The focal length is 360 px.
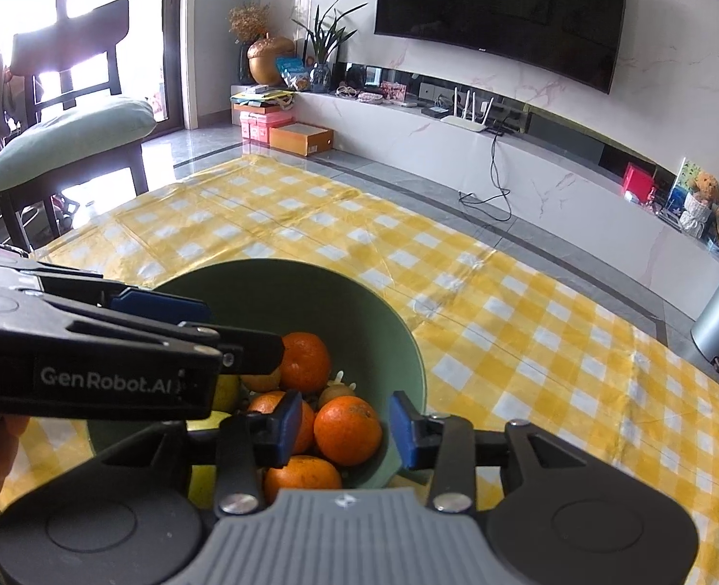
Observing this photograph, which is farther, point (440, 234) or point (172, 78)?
point (172, 78)

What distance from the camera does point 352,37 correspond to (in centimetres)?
176.2

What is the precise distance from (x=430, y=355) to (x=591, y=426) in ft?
0.55

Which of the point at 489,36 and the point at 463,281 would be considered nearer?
the point at 463,281

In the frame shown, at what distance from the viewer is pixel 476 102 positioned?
1.57 m

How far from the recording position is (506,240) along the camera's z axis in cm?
135.6

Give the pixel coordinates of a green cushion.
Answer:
(71, 131)

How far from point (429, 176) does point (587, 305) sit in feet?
4.64

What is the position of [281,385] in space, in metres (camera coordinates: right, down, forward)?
(-0.054, 0.065, 0.245)

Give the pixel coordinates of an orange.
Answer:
(347, 430)

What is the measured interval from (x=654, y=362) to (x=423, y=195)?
4.366ft

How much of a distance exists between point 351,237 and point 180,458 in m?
0.40

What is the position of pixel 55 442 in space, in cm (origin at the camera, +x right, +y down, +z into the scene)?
(-24.2, 11.5, 19.4)

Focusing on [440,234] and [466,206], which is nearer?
[440,234]

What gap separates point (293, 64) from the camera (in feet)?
6.26

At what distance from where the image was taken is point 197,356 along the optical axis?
0.287ft

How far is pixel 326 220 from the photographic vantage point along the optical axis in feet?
1.57

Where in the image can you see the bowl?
[333, 296]

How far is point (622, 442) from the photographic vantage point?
9.75 inches

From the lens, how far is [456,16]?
51.90 inches

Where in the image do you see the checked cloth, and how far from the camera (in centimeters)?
(522,325), 35.7 centimeters
